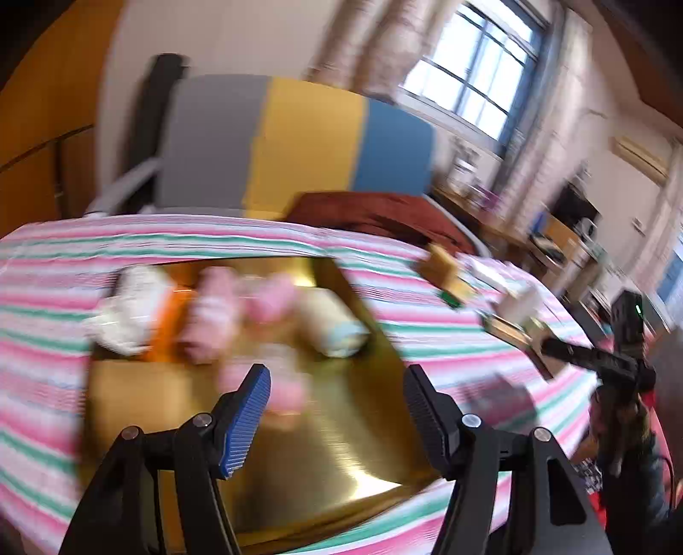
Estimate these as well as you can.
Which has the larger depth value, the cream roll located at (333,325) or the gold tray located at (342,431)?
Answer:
For the cream roll located at (333,325) versus the gold tray located at (342,431), the deeper object is the cream roll.
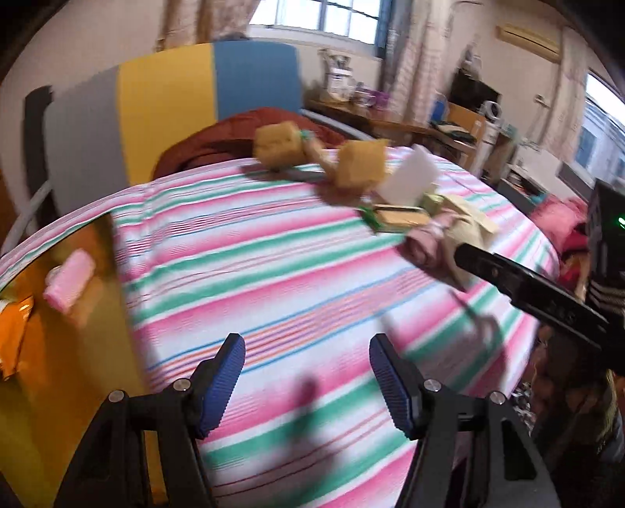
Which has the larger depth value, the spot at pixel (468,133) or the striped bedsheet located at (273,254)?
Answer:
For the spot at pixel (468,133) versus the striped bedsheet located at (273,254), the deeper object is the spot at pixel (468,133).
